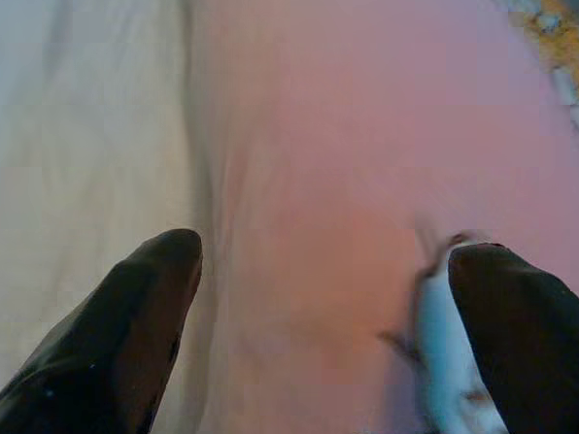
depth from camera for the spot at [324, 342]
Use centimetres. around 11.7 centimeters
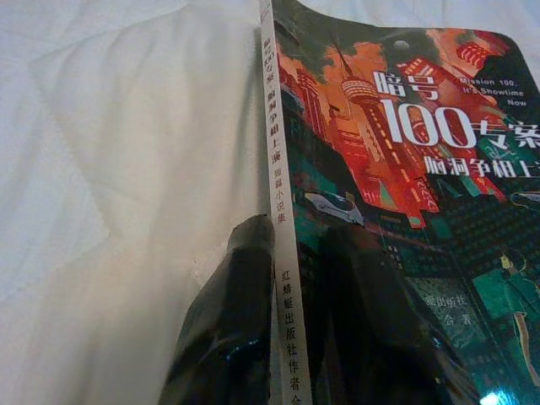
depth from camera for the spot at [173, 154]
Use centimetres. around 13.7 centimeters
